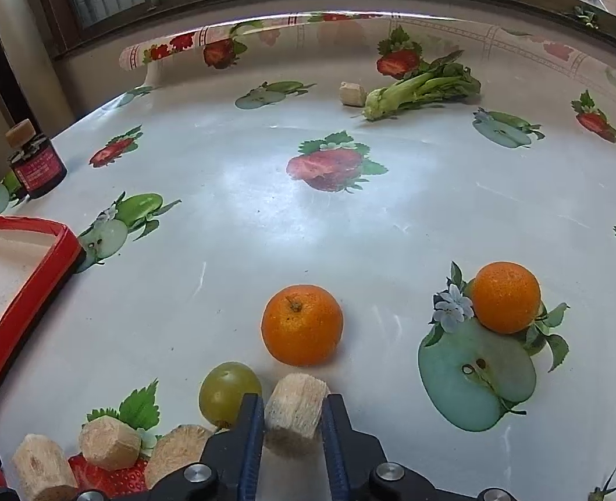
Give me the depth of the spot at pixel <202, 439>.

~0.108 m

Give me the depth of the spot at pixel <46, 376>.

~0.163 m

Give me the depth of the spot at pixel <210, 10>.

~1.157 m

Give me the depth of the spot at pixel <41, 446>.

~0.111 m

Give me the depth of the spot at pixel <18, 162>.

~0.301 m

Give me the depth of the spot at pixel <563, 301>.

~0.166 m

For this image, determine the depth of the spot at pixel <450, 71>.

~0.335 m

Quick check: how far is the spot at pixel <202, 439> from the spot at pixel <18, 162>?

~0.390 m

